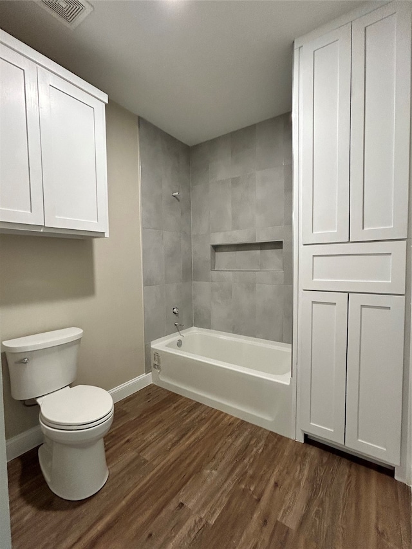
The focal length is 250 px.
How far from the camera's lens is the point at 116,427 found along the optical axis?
72.2 inches

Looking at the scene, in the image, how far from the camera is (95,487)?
4.29ft

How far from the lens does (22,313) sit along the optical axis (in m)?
1.58

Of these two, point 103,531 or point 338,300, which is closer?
point 103,531

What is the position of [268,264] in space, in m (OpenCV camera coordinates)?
(0.63, -0.10, 2.52)

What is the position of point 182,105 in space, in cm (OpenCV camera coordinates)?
(-20, -146, 218)

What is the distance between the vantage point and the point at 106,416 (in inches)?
50.6

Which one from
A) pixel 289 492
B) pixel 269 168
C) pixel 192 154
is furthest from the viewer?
pixel 192 154

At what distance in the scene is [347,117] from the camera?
1.41 metres

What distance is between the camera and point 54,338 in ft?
5.08

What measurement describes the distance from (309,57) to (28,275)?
219 cm

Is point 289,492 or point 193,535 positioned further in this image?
point 289,492

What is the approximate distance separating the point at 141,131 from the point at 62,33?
919 mm

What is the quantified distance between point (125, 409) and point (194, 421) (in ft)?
1.96

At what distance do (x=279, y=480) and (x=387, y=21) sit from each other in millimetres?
2475

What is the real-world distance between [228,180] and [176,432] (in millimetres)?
2343

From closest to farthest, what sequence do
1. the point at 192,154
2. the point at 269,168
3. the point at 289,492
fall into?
1. the point at 289,492
2. the point at 269,168
3. the point at 192,154

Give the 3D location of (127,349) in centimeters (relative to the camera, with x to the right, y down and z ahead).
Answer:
(-71, 68, 228)

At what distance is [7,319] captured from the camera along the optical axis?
1.52 m

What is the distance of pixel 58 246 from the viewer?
177cm

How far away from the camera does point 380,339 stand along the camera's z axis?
1381 millimetres

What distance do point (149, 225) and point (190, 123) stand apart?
3.52 feet

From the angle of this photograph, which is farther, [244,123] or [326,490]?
[244,123]
